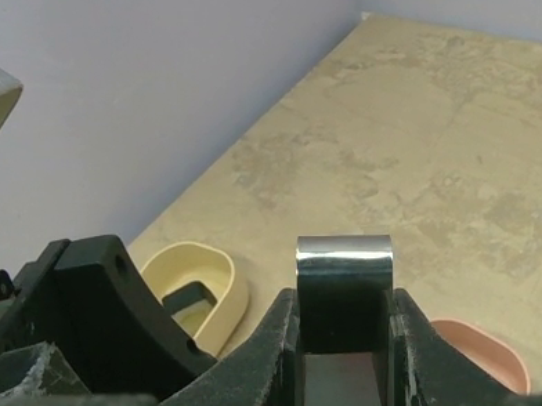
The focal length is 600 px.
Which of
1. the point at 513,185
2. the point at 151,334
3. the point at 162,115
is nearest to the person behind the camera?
the point at 151,334

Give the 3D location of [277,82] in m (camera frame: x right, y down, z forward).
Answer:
(0.010, -0.154, 0.775)

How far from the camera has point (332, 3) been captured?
2.621 feet

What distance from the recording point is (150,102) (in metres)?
0.667

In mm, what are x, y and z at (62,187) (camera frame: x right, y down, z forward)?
(-204, -16, 631)

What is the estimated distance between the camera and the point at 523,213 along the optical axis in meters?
0.505

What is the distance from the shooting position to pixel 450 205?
1.776ft

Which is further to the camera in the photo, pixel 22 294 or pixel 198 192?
pixel 198 192

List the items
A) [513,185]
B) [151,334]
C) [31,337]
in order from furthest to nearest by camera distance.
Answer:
[513,185]
[151,334]
[31,337]

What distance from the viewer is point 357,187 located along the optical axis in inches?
23.76

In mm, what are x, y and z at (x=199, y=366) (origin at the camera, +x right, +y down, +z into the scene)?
(-20, 46, 173)

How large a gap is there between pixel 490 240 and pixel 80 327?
41.3 cm

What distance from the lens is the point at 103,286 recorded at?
0.157 meters

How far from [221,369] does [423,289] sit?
16.70 inches

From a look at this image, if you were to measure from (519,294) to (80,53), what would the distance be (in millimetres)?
457

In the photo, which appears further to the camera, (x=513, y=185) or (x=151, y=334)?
(x=513, y=185)

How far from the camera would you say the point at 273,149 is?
0.693m

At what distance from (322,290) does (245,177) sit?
54.4cm

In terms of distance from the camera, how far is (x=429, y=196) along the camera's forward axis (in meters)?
0.558

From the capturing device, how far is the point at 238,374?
0.091m

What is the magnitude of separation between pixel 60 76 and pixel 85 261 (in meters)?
0.483

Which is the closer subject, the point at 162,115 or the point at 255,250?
the point at 255,250

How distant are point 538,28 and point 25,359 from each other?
670 mm
